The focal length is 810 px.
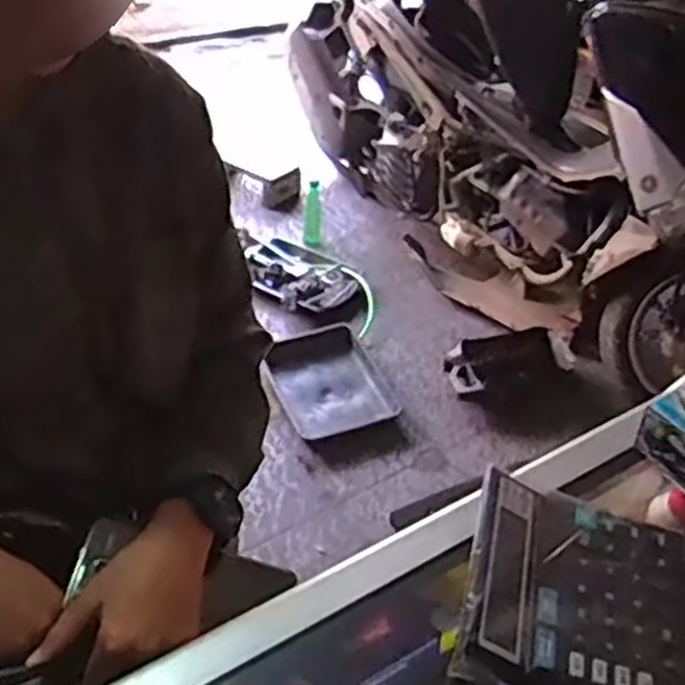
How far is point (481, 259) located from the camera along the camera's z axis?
229.2 centimetres

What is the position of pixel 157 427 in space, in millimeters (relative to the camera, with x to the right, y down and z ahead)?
(-141, 66, 630)

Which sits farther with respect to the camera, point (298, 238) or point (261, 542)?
point (298, 238)

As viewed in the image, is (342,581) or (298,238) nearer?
(342,581)

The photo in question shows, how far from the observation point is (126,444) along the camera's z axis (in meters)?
0.606

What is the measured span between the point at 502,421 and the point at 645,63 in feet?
2.780

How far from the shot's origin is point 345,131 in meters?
2.399

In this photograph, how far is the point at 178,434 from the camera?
0.635 meters

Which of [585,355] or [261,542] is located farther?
[585,355]

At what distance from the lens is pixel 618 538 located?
0.484 m

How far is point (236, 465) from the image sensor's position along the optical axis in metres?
0.652

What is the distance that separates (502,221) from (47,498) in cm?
170.1

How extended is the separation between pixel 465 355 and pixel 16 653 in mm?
1526

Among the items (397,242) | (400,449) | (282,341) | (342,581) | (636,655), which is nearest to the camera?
(636,655)

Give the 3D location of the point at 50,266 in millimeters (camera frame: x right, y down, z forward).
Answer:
(-200, -52, 566)

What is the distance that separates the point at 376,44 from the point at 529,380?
1009 millimetres

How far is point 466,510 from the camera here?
0.528 m

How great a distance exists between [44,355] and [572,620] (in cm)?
38.1

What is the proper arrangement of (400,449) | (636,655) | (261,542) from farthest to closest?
(400,449), (261,542), (636,655)

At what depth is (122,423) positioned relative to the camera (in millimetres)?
606

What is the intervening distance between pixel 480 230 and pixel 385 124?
489 mm

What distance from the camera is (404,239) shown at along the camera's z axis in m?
2.346

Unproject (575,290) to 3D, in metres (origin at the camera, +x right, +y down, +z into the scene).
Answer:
(0.594, -0.133, 2.054)
